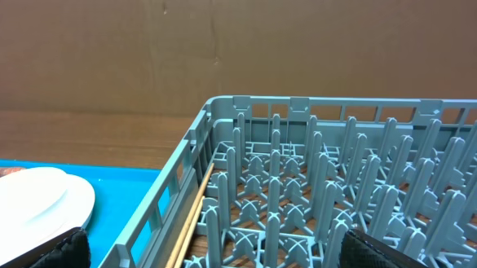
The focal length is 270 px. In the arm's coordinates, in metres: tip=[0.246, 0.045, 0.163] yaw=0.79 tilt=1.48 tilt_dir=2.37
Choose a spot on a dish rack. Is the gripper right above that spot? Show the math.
Dish rack: pixel (324, 172)
Spot straight below the gripper: below the image
Offset right in the image ≈ 0.118 m
Offset up in the image ≈ 0.180 m
Image right, in the arm's axes = (cos(yaw), sin(yaw)) = (cos(0.79), sin(0.79)) = (0.704, 0.710)
Image up, in the arm's axes = (-sin(yaw), cos(yaw)) = (-0.710, 0.704)
Move = offset right × image right + offset up × image up = 0.118 × (0.704, 0.710) + 0.180 × (-0.710, 0.704) = (-0.045, 0.210) m
Goal = tip + move = (0.246, 0.045) + (-0.045, 0.210) = (0.201, 0.255) m
Length of the move = √((-0.045)² + 0.210²) = 0.215 m
Lined up (within 0.02 m)? 0.215 ≥ 0.02, so no
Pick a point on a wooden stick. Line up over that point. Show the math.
Wooden stick: pixel (189, 225)
Spot straight below the gripper: below the image
Offset right in the image ≈ -0.038 m
Offset up in the image ≈ 0.156 m
Image right, in the arm's axes = (cos(yaw), sin(yaw)) = (cos(0.79), sin(0.79)) = (0.704, 0.710)
Image up, in the arm's axes = (-sin(yaw), cos(yaw)) = (-0.710, 0.704)
Move = offset right × image right + offset up × image up = -0.038 × (0.704, 0.710) + 0.156 × (-0.710, 0.704) = (-0.138, 0.083) m
Goal = tip + move = (0.246, 0.045) + (-0.138, 0.083) = (0.108, 0.128) m
Length of the move = √((-0.138)² + 0.083²) = 0.161 m
Lined up already (within 0.02 m)? 0.161 ≥ 0.02, so no
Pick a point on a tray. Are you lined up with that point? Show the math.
Tray: pixel (121, 184)
Spot straight below the gripper: below the image
Offset right in the image ≈ -0.159 m
Offset up in the image ≈ 0.266 m
Image right, in the arm's axes = (cos(yaw), sin(yaw)) = (cos(0.79), sin(0.79)) = (0.704, 0.710)
Image up, in the arm's axes = (-sin(yaw), cos(yaw)) = (-0.710, 0.704)
Move = offset right × image right + offset up × image up = -0.159 × (0.704, 0.710) + 0.266 × (-0.710, 0.704) = (-0.301, 0.074) m
Goal = tip + move = (0.246, 0.045) + (-0.301, 0.074) = (-0.055, 0.119) m
Length of the move = √((-0.301)² + 0.074²) = 0.310 m
Lined up (within 0.02 m)? 0.310 ≥ 0.02, so no
